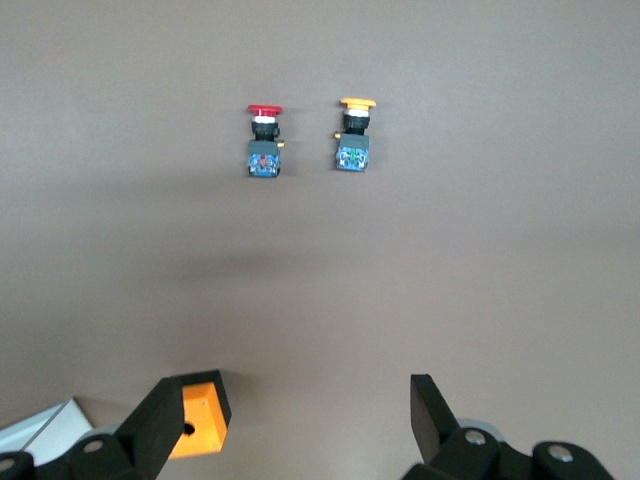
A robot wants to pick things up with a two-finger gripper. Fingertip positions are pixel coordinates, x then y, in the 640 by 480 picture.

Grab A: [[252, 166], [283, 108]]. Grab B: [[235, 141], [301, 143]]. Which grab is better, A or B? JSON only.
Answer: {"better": "B", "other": "finger_hits_object"}

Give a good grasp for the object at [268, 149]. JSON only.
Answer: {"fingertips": [[243, 140], [292, 143]]}

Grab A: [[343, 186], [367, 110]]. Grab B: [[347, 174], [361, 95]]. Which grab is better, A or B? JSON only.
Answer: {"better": "B", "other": "finger_hits_object"}

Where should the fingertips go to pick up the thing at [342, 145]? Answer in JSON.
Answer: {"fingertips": [[329, 133], [375, 137]]}

